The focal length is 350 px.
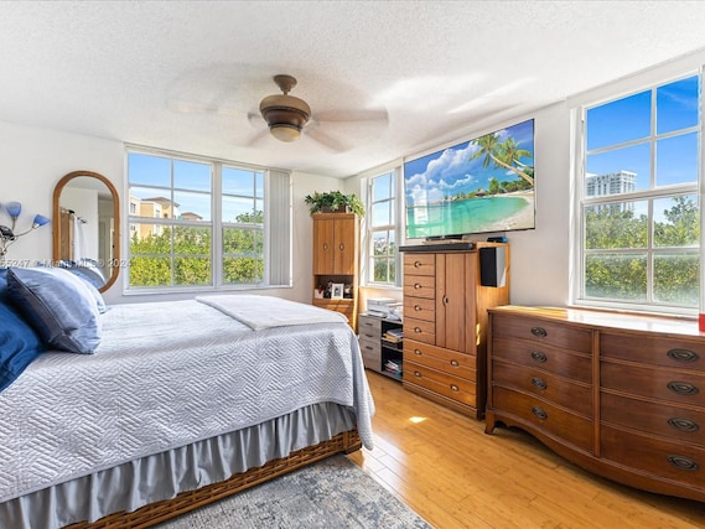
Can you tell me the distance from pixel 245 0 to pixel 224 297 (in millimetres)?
2248

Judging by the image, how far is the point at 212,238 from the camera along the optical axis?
4469 millimetres

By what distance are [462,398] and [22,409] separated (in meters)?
2.63

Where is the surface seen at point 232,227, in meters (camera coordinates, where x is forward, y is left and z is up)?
(4.59, 1.56, 0.49)

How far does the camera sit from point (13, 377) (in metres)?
1.31

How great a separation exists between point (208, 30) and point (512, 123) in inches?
95.6

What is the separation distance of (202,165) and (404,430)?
3.83 m

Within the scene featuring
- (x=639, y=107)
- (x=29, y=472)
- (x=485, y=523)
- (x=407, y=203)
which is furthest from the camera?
(x=407, y=203)

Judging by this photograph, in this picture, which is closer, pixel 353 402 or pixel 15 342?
pixel 15 342

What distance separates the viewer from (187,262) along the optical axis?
434 centimetres

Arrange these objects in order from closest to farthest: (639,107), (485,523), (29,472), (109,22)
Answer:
(29,472) < (485,523) < (109,22) < (639,107)

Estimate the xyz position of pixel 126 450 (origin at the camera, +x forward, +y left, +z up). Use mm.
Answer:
(1511, 950, -786)

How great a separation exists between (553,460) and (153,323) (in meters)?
2.66

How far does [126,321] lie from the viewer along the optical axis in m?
2.35

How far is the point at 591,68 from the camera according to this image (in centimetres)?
220

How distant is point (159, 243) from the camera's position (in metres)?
4.20

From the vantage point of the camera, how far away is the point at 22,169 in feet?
11.3

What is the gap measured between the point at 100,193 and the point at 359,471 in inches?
149

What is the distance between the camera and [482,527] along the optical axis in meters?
1.59

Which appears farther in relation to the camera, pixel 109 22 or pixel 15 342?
pixel 109 22

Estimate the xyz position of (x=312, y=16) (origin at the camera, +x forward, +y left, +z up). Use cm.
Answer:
(182, 20, 130)

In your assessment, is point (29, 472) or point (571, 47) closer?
point (29, 472)

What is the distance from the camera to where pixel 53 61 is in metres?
2.30
